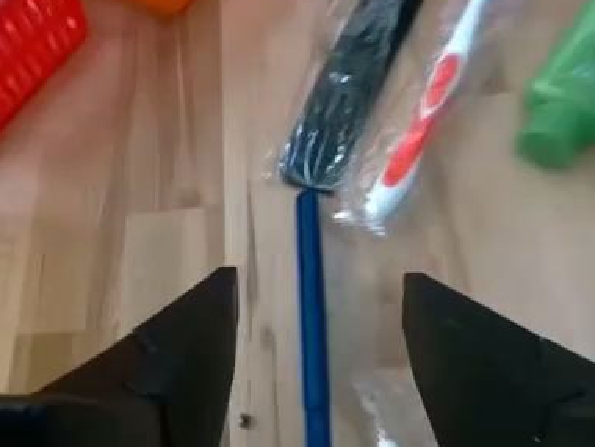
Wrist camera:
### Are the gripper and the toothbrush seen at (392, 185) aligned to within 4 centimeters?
No.

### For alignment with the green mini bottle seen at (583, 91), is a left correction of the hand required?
No.

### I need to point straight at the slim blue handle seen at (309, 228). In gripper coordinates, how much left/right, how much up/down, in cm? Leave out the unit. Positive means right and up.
[0.5, -3.1]

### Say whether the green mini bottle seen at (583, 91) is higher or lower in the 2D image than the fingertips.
Higher.

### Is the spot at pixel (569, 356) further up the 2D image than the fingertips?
No.

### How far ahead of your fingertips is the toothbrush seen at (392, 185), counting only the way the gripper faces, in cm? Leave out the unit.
14.6

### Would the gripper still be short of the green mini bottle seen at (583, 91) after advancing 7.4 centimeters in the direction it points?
Yes.

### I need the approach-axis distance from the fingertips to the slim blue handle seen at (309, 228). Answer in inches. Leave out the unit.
4.9

